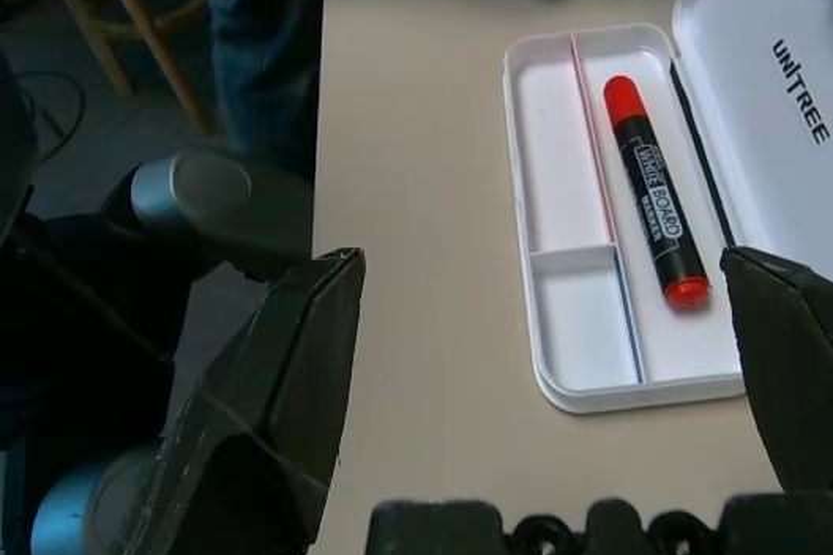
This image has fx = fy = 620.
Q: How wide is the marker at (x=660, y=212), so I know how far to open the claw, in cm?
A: ~1.6 centimetres.
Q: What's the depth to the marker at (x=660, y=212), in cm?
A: ~25.7 centimetres.
